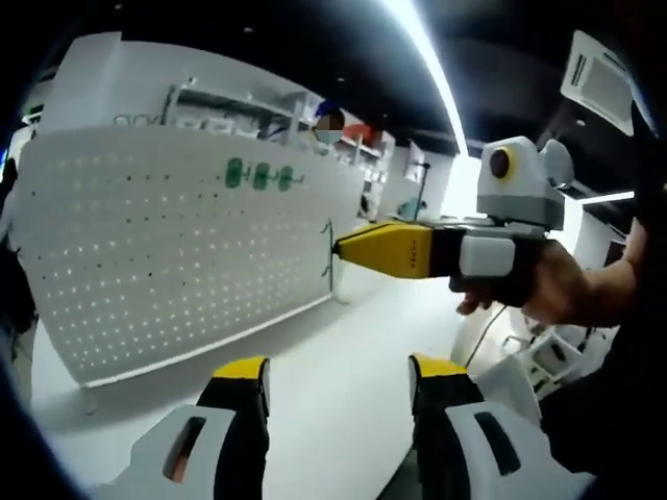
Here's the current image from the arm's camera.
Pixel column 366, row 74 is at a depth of 2.38 meters.
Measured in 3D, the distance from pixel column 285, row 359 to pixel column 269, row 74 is 3.41 meters.
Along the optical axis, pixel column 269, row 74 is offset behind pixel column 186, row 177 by 2.02 meters.
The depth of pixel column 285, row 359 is 0.38 meters.
